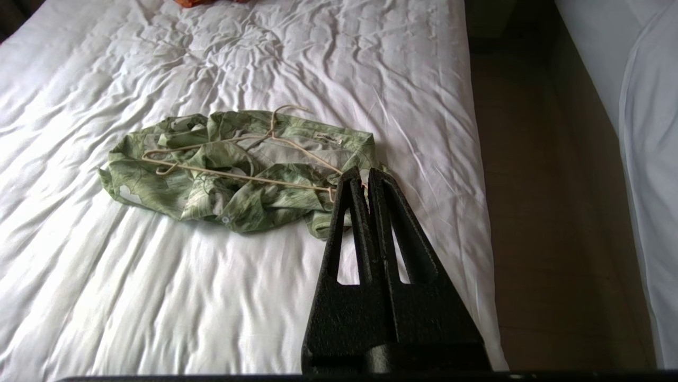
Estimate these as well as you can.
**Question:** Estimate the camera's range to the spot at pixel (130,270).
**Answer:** 52.8 centimeters

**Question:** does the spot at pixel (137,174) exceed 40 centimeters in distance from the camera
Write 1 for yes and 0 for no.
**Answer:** 1

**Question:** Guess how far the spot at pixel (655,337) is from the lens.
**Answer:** 78.9 centimeters

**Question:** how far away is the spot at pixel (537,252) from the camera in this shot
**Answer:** 122.0 centimeters

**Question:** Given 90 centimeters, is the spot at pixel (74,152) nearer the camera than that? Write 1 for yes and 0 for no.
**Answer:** 1

